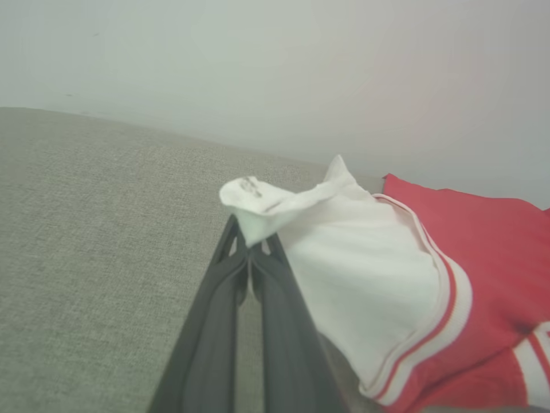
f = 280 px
The pale wall at column 264, row 69 sits 431 mm from the camera.
Measured point to point, the pale wall at column 264, row 69 and the surface at column 165, row 105 are 184 mm apart.
The depth of the surface at column 459, row 43 is 400 mm.
